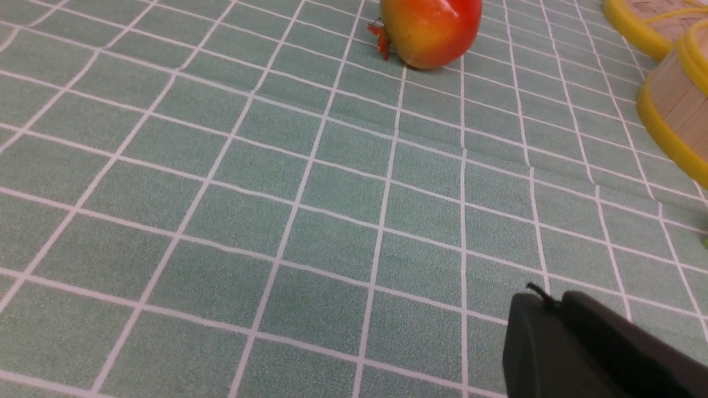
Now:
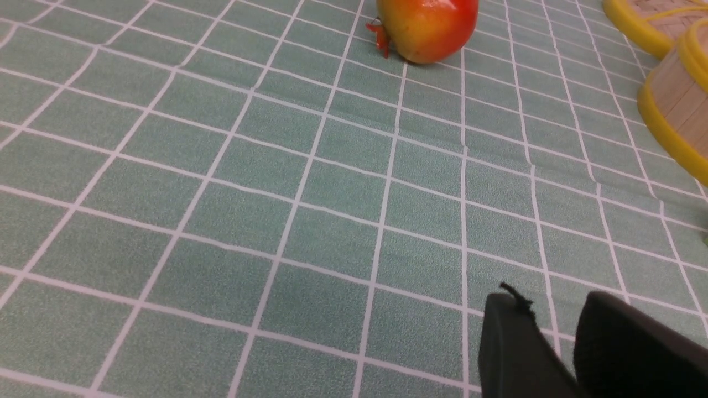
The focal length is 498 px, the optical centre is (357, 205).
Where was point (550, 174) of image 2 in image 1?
[548, 176]
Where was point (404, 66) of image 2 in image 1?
[403, 68]
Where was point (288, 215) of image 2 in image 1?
[288, 217]
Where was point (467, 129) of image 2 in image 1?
[466, 131]
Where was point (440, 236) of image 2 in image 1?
[439, 238]
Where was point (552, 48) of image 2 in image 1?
[552, 51]
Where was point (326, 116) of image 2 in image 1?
[325, 118]
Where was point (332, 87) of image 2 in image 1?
[332, 89]
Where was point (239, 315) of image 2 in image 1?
[239, 317]
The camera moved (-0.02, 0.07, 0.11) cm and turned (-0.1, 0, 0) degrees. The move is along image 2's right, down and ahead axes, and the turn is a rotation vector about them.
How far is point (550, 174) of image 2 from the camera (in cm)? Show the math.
Match in image 1: (548, 176)
Lens distortion: small
With the camera's turn undone = (548, 176) rotated by (0.1, 0, 0) degrees = (548, 175)
Disparity in x = 548 - 550 = -2 px, too small to triangulate
Depth ≈ 33.9 cm
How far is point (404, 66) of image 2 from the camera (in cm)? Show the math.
Match in image 1: (403, 68)
Lens distortion: small
With the camera's turn undone = (403, 68) rotated by (0.1, 0, 0) degrees = (403, 67)
Disparity in x = 403 - 404 = -1 px, too small to triangulate
Depth ≈ 38.8 cm
